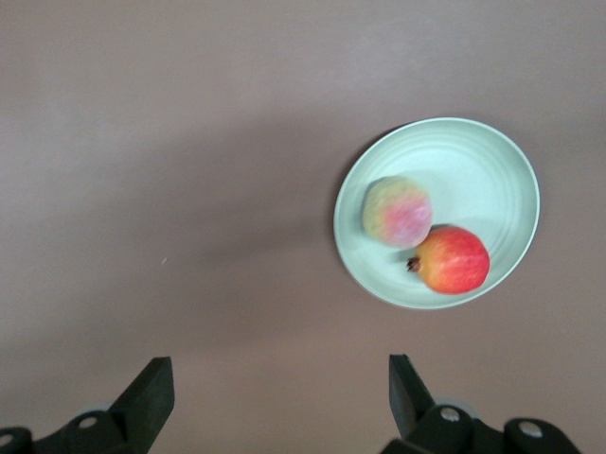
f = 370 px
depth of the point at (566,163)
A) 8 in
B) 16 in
B
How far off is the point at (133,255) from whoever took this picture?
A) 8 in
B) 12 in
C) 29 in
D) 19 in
D
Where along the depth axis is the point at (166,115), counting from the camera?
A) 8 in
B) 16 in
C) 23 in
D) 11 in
B
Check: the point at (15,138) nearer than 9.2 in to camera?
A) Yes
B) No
B
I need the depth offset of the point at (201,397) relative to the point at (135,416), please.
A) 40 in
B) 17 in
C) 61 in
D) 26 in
B
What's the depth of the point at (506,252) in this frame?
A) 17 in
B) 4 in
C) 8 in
A
